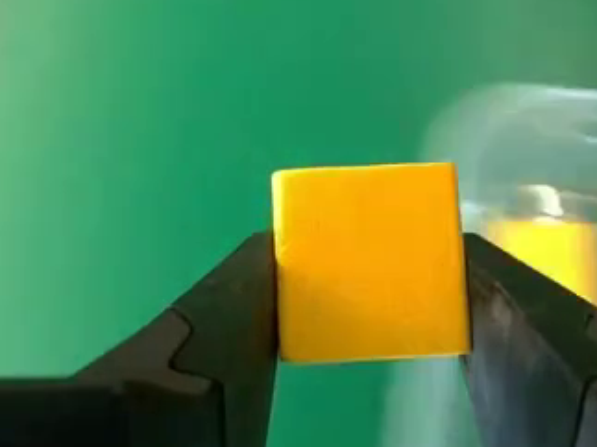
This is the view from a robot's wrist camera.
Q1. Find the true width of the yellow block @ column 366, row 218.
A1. 2.9 centimetres

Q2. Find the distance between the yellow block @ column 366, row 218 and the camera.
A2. 9.4 centimetres

